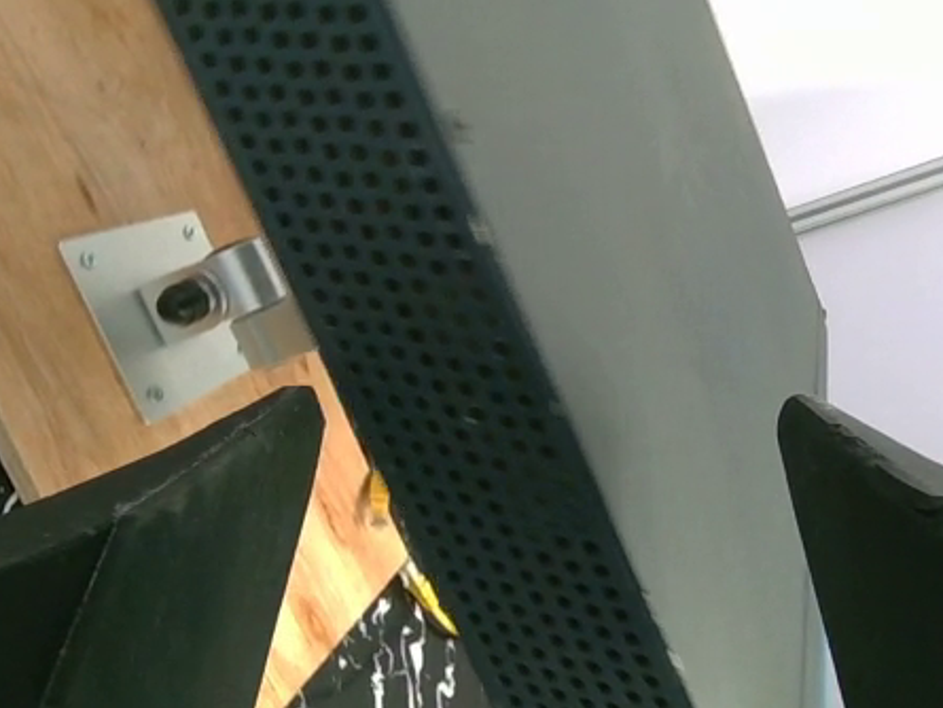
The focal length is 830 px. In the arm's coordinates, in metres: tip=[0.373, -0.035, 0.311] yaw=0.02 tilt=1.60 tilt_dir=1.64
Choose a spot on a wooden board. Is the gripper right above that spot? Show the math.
Wooden board: at (41, 115)
Where the gripper would land: (535, 420)
Gap right in the image ≈ -0.025 m
Gap up in the image ≈ 0.267 m
Image right, in the arm's axes = (cos(yaw), sin(yaw)) = (cos(0.02), sin(0.02)) = (1.000, 0.020)
Image up, in the arm's axes = (-sin(yaw), cos(yaw)) = (-0.020, 1.000)
Move = gap right × image right + gap up × image up = -0.025 × (1.000, 0.020) + 0.267 × (-0.020, 1.000) = (-0.030, 0.267) m
Goal = tip + move = (0.373, -0.035) + (-0.030, 0.267) = (0.343, 0.232) m
Length of the move = √((-0.030)² + 0.267²) = 0.269 m
Lined up (within 0.02 m)? 0.269 ≥ 0.02, so no
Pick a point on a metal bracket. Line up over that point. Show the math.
Metal bracket: at (191, 316)
Where the gripper would land: (535, 420)
Gap right in the image ≈ 0.074 m, after correcting for the viewing angle (in raw pixels, the point is left of the landing spot)
Gap up in the image ≈ 0.193 m
Image right, in the arm's axes = (cos(yaw), sin(yaw)) = (cos(0.02), sin(0.02)) = (1.000, 0.020)
Image up, in the arm's axes = (-sin(yaw), cos(yaw)) = (-0.020, 1.000)
Move = gap right × image right + gap up × image up = 0.074 × (1.000, 0.020) + 0.193 × (-0.020, 1.000) = (0.070, 0.194) m
Goal = tip + move = (0.373, -0.035) + (0.070, 0.194) = (0.443, 0.159) m
Length of the move = √(0.070² + 0.194²) = 0.206 m
Already lined up (within 0.02 m)? 0.206 ≥ 0.02, so no
